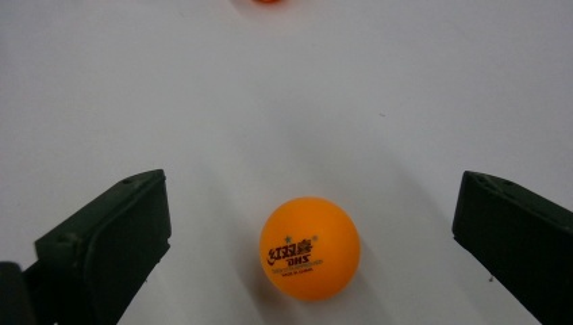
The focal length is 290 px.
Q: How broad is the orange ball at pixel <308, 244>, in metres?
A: Approx. 0.037 metres
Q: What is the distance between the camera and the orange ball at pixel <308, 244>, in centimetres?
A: Approx. 10.0 centimetres
